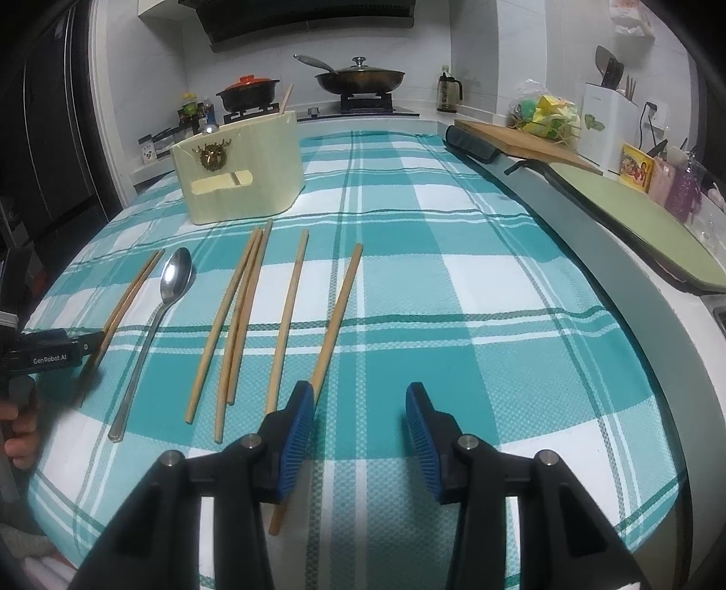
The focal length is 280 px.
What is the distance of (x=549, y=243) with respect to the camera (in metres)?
0.259

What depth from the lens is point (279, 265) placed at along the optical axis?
250 millimetres

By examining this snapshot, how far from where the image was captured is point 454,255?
0.805 ft

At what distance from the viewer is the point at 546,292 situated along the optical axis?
205 mm

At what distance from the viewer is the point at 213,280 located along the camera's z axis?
241 mm

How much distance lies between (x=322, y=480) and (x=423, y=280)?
0.544 ft

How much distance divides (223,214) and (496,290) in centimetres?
33.6

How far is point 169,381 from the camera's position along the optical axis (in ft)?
0.533

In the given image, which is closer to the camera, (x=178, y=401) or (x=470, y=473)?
(x=470, y=473)

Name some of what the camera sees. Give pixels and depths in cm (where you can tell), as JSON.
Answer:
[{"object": "red-lidded pot", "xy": [247, 93], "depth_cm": 70.3}, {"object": "wok", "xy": [361, 80], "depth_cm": 66.4}, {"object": "wooden cutting board", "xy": [527, 141]}, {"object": "green mat", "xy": [635, 218]}, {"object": "holder", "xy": [241, 177], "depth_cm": 30.0}, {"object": "spoon", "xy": [175, 277], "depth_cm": 21.9}]

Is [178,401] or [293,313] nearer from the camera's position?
[178,401]

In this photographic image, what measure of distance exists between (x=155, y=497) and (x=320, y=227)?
0.937ft

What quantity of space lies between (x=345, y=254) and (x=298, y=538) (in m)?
0.225

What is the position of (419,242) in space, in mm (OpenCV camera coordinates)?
(59, -70, 263)

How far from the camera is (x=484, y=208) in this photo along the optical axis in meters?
0.319

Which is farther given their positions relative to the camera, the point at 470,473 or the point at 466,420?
the point at 466,420

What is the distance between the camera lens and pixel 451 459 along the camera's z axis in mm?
71

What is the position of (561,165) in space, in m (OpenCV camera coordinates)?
(0.290, -0.213, 0.279)
